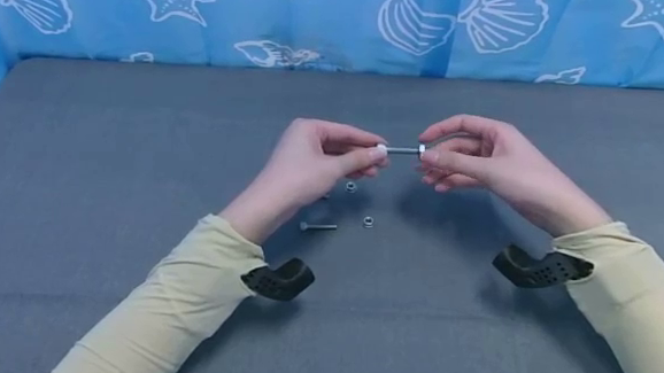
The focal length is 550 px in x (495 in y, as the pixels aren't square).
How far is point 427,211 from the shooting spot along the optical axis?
0.573 meters

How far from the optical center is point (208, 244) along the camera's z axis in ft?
1.378

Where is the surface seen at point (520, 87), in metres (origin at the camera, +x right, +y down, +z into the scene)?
(0.237, -0.138, 0.678)

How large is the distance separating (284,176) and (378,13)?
0.292 metres

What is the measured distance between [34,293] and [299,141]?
29.1 cm

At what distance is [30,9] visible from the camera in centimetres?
65.7

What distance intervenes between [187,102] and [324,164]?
0.965ft

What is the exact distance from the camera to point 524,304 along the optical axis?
0.510 meters

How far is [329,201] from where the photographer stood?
578 millimetres

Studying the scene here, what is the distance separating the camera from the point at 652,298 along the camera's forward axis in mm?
394

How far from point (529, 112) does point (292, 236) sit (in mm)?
328

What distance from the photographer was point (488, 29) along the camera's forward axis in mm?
601

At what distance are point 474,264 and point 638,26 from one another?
35.7 cm

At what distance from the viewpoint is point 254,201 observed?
42.6 centimetres

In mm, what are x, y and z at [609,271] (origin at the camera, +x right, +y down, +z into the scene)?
(197, 66, 401)

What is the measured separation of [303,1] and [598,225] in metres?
0.399

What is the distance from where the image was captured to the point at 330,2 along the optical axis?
1.989ft

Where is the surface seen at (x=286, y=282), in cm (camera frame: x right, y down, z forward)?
(-3.6, 8.2, 44.0)
